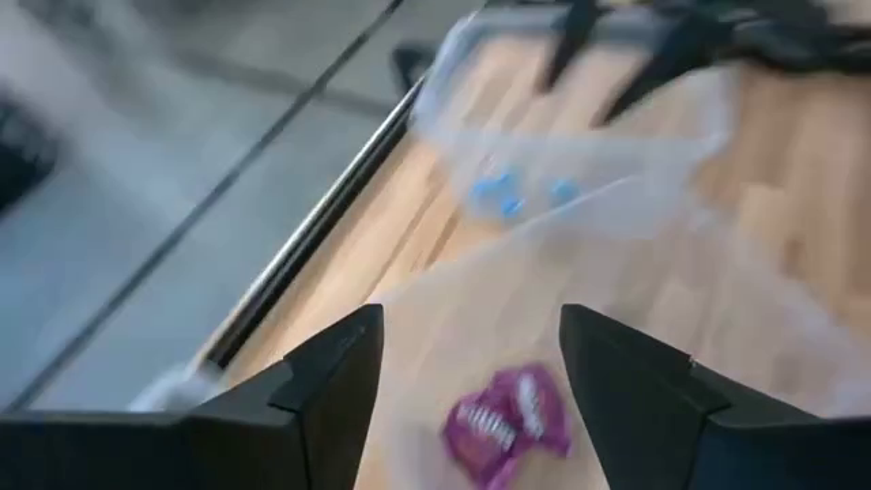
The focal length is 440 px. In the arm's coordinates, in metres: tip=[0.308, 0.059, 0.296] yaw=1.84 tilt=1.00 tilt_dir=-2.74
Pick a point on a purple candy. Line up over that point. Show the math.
Purple candy: pixel (506, 422)
Spot straight below the gripper: below the image
Gap right in the image ≈ -0.013 m
Gap up in the image ≈ 0.051 m
Image right, in the arm's axes = (cos(yaw), sin(yaw)) = (cos(1.84), sin(1.84)) = (-0.266, 0.964)
Image up, in the arm's axes = (-sin(yaw), cos(yaw)) = (-0.964, -0.266)
Move = gap right × image right + gap up × image up = -0.013 × (-0.266, 0.964) + 0.051 × (-0.964, -0.266) = (-0.046, -0.026) m
New position = tip + move = (0.308, 0.059) + (-0.046, -0.026) = (0.262, 0.033) m
Length of the move = √((-0.046)² + (-0.026)²) = 0.053 m
Lined up before the move (within 0.02 m)? 0.053 ≥ 0.02, so no
